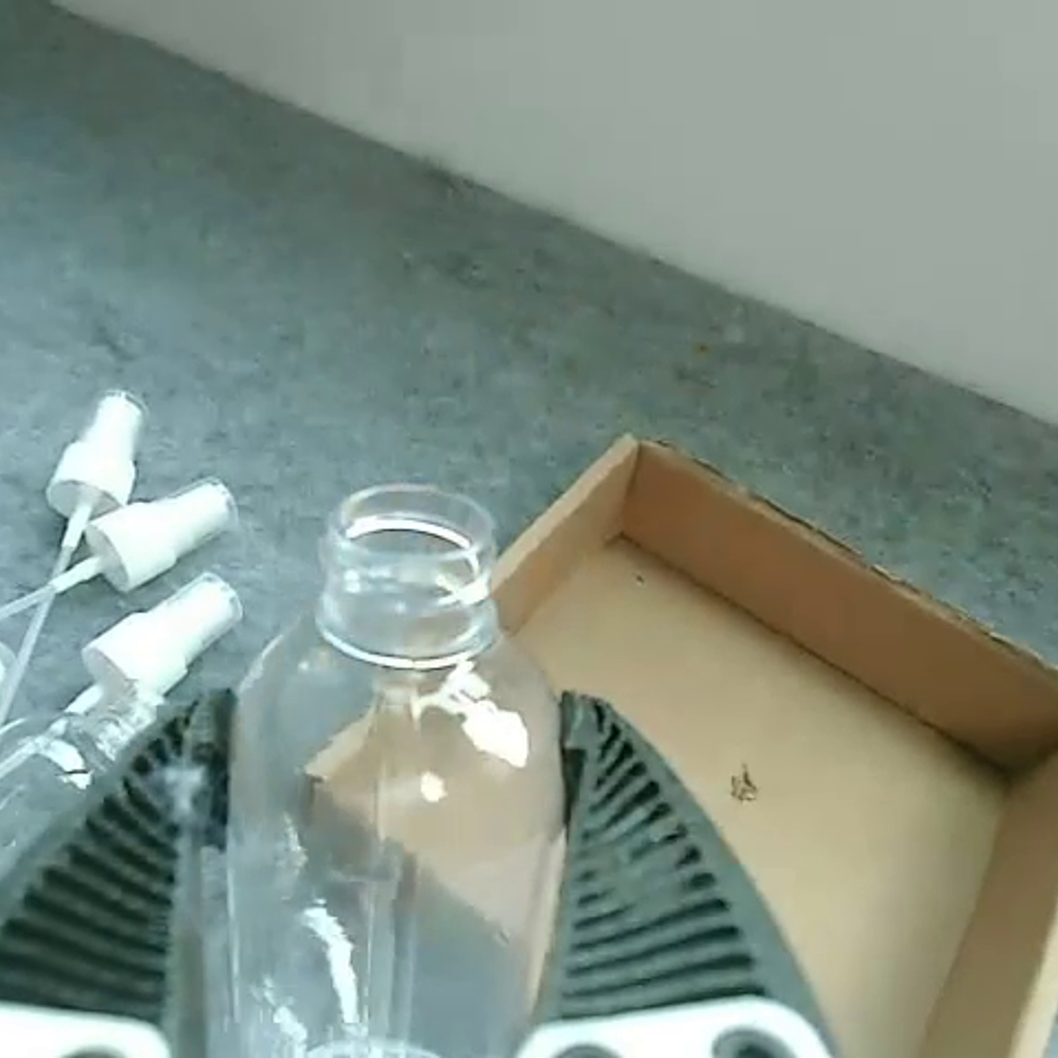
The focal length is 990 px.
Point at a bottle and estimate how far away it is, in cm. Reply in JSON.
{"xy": [395, 799], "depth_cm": 10.9}
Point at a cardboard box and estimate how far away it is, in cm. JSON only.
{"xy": [900, 772], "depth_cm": 28.6}
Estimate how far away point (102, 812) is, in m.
0.098
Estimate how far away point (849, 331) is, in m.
0.425
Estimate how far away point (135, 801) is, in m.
0.100
